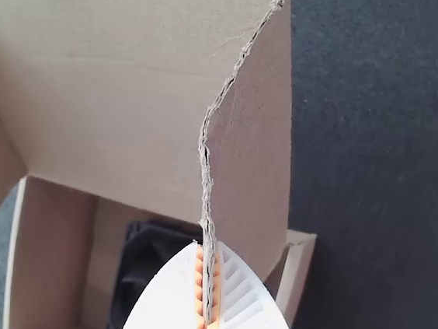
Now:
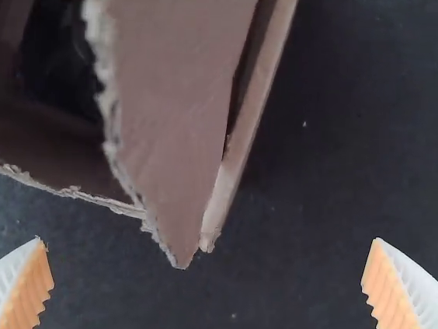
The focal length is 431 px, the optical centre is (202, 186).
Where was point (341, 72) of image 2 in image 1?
[341, 319]
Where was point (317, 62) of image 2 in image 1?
[323, 315]
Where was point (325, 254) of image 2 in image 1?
out of view
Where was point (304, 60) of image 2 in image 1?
[314, 314]
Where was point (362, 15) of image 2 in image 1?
[358, 272]
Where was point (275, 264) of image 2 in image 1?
out of view
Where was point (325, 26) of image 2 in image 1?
[330, 287]
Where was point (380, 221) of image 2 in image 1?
out of view
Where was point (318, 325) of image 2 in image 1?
out of view
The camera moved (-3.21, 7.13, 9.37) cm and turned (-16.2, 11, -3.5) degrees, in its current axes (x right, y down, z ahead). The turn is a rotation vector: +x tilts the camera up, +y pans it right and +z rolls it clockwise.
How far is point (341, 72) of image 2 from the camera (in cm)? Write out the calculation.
Match in image 1: (341, 319)
Lens distortion: too large to triangulate
Depth ≈ 19.6 cm
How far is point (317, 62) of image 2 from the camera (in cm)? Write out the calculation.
Match in image 1: (323, 315)
Lens distortion: too large to triangulate
Depth ≈ 19.7 cm
